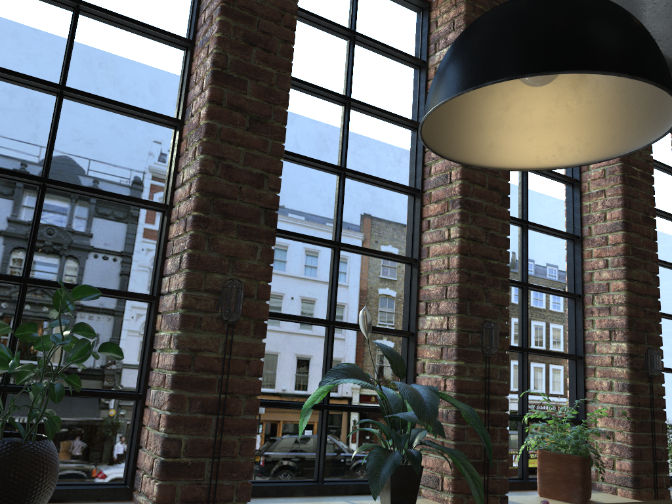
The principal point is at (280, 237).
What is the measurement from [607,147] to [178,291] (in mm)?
1316

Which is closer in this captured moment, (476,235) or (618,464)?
(476,235)

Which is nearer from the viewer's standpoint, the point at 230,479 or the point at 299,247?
the point at 230,479

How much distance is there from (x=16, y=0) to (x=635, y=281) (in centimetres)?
323

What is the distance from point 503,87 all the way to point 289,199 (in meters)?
1.10

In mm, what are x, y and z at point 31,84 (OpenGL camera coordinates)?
(-865, 528, -2000)

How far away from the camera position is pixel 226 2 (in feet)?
6.92

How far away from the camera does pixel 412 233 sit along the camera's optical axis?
277cm

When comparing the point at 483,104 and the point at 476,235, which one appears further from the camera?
the point at 476,235

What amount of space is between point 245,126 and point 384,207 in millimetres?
911

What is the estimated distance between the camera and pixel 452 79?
1.21 meters

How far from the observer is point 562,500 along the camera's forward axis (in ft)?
8.62

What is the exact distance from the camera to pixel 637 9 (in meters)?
3.09

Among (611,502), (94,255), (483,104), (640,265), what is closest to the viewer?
(483,104)

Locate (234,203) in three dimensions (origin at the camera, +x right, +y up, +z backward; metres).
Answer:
(-0.16, 0.12, -2.00)

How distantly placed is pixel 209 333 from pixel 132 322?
0.34 meters

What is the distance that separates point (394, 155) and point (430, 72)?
0.49m

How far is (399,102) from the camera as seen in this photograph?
285 centimetres

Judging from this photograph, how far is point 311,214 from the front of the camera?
2.50 metres

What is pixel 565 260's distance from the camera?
3306mm

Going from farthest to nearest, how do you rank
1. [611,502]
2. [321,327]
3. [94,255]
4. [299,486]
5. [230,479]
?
[611,502]
[321,327]
[299,486]
[94,255]
[230,479]

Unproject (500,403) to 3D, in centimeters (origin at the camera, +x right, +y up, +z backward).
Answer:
(94, -72, -248)

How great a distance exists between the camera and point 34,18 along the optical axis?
2.05 m
